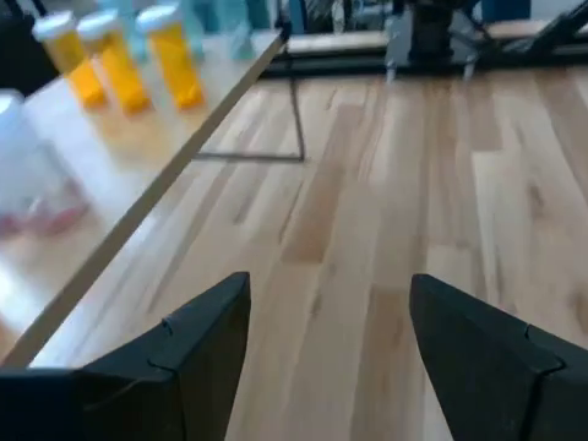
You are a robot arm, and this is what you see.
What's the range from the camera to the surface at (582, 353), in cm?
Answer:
6.4
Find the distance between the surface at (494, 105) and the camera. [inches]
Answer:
19.3
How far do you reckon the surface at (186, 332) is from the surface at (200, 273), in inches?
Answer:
12.0
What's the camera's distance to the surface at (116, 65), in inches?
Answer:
11.0
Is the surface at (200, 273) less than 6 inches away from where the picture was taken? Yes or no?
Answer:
no
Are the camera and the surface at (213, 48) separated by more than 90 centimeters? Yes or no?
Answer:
no
